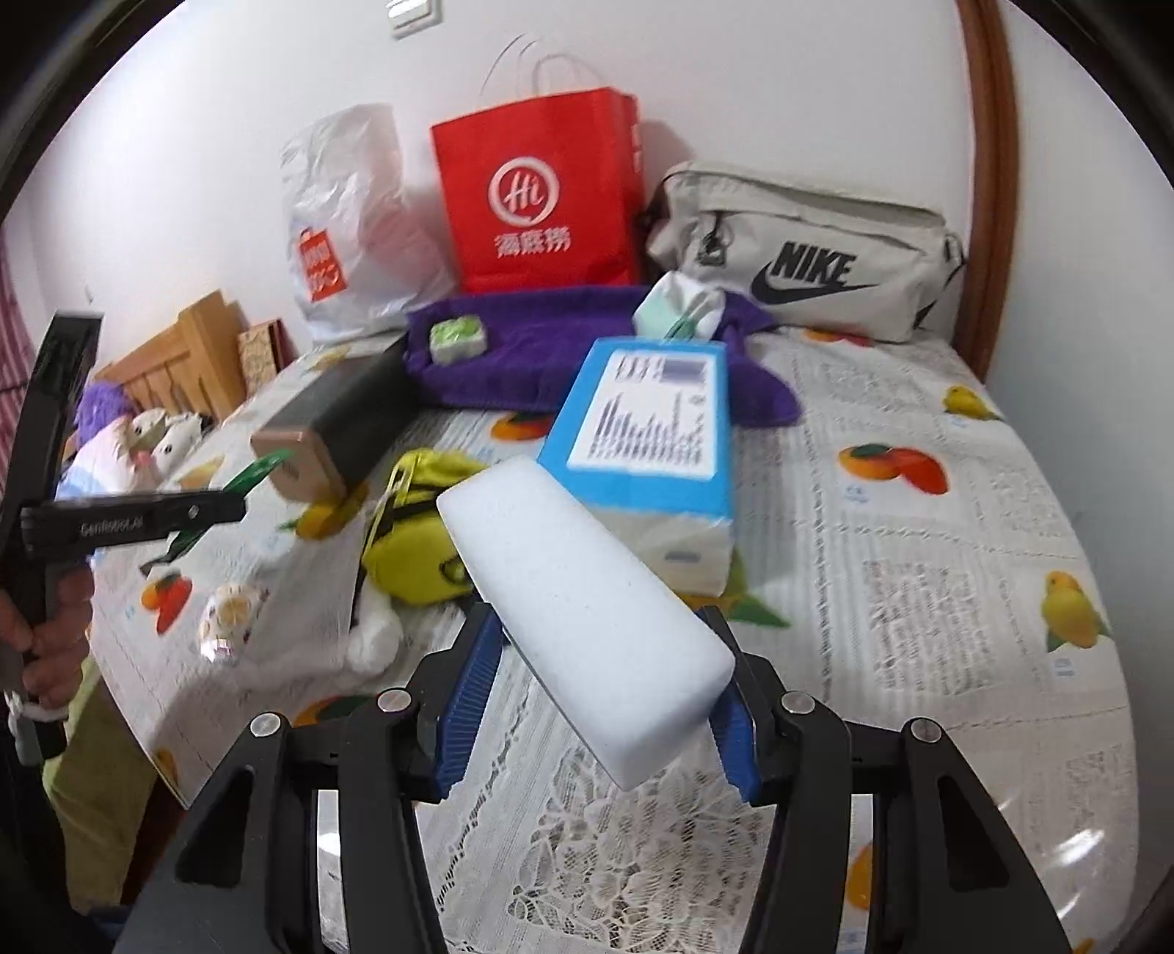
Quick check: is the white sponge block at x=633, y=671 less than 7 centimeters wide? Yes
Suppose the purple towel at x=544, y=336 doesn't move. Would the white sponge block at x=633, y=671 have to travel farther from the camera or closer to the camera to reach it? Farther
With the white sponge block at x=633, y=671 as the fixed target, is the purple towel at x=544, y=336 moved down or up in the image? Down
